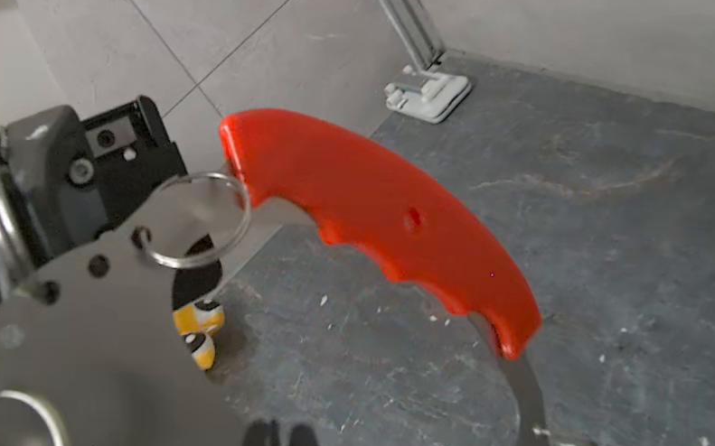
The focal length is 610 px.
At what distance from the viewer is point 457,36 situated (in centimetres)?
80.8

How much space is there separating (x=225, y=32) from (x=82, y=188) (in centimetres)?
60.2

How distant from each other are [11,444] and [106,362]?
0.060ft

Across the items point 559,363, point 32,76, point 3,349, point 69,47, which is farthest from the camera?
point 69,47

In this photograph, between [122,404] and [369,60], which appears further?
[369,60]

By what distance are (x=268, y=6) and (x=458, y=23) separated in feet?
0.813

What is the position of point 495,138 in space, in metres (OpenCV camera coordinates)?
(0.139, -0.086, 0.648)

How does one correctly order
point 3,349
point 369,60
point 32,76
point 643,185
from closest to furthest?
point 3,349 → point 32,76 → point 643,185 → point 369,60

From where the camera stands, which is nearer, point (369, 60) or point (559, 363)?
point (559, 363)

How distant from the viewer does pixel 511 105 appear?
0.670 metres

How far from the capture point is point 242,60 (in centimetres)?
74.5

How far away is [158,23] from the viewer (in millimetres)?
678

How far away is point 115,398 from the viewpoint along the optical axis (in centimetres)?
10.9

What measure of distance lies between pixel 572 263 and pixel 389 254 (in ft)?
1.301

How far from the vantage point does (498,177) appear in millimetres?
612

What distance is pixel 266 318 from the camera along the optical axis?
66.6 cm

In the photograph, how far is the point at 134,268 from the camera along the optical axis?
11.6 cm

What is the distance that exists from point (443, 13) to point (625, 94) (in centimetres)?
27.6

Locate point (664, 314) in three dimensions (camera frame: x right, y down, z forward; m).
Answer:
(0.202, 0.052, 0.452)

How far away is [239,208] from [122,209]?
0.078 meters

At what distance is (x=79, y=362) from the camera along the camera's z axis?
0.109 metres

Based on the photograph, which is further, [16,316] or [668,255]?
[668,255]

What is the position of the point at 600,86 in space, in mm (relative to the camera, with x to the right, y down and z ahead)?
(233, -129, 611)
